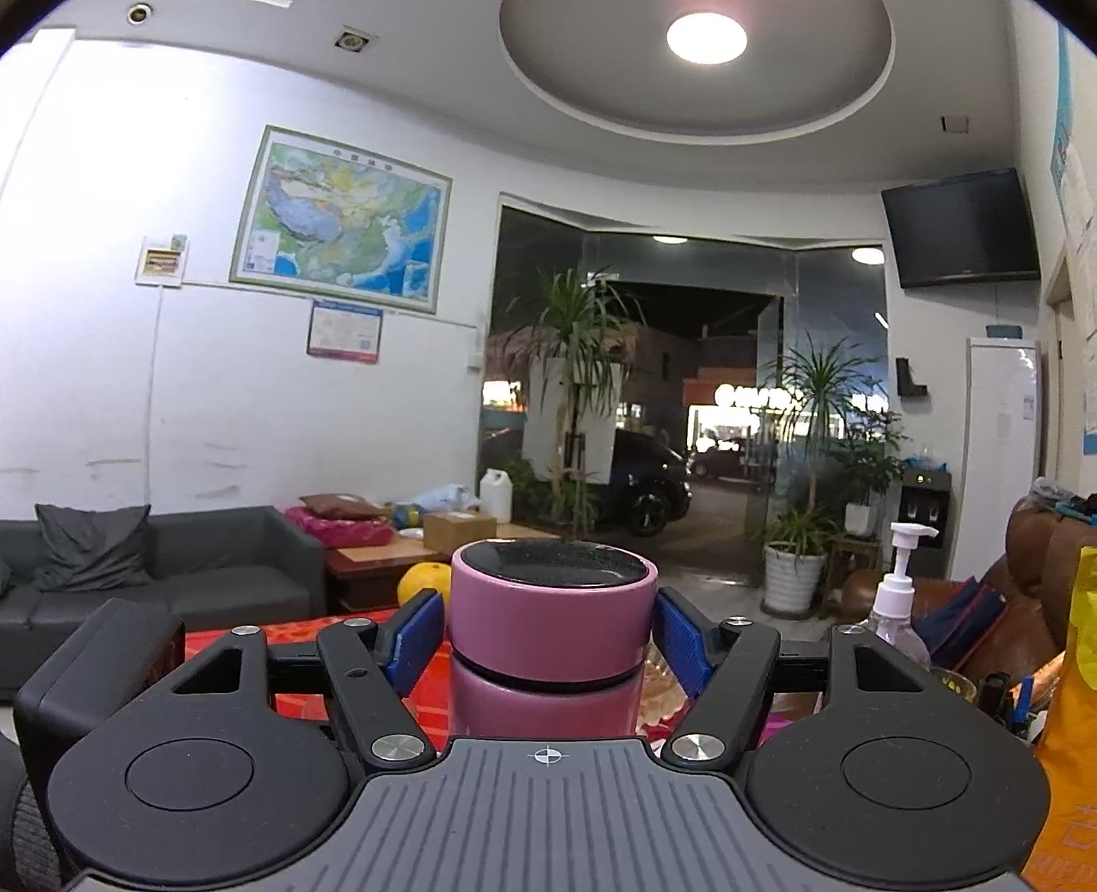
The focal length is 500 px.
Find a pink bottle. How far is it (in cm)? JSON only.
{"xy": [550, 621], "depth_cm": 9.8}
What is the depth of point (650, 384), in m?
3.935
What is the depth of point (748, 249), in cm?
362.8
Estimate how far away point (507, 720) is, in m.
0.101
